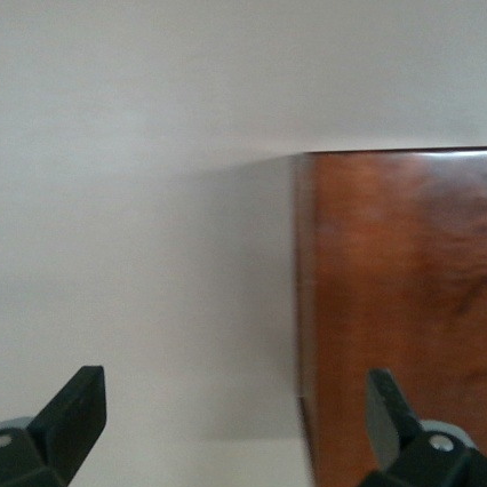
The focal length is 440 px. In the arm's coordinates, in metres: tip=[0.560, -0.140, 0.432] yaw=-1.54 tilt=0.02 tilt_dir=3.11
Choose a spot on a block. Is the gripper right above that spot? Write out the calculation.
Block: at (446, 260)
Spot straight below the gripper: (256, 236)
Offset right in the image ~ 0.171 m
Offset up in the image ~ 0.003 m
Image right, in the arm's axes = (cos(yaw), sin(yaw)) = (cos(-1.54), sin(-1.54)) = (0.031, -1.000)
Image up, in the arm's axes = (-sin(yaw), cos(yaw)) = (1.000, 0.031)
Move = offset right * image right + offset up * image up = 0.171 * (0.031, -1.000) + 0.003 * (1.000, 0.031) = (0.008, -0.171) m
Goal = tip + move = (0.560, -0.140) + (0.008, -0.171) = (0.568, -0.311) m
Distance to move = sqrt(0.008**2 + (-0.171)**2) = 0.171 m
Lined up (within 0.02 m)? 0.171 >= 0.02, so no
